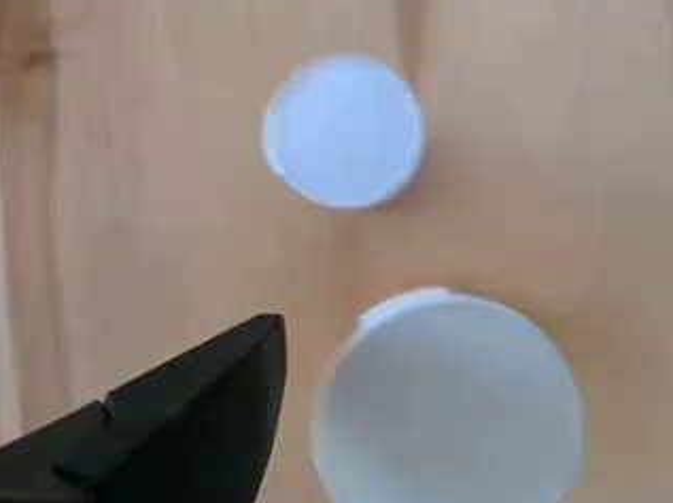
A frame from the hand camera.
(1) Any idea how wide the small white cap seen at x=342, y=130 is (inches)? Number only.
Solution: 1.1
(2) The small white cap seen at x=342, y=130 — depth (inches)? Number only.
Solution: 4.8
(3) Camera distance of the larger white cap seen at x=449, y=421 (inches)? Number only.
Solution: 4.9
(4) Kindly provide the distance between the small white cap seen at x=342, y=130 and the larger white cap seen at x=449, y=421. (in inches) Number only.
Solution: 2.2
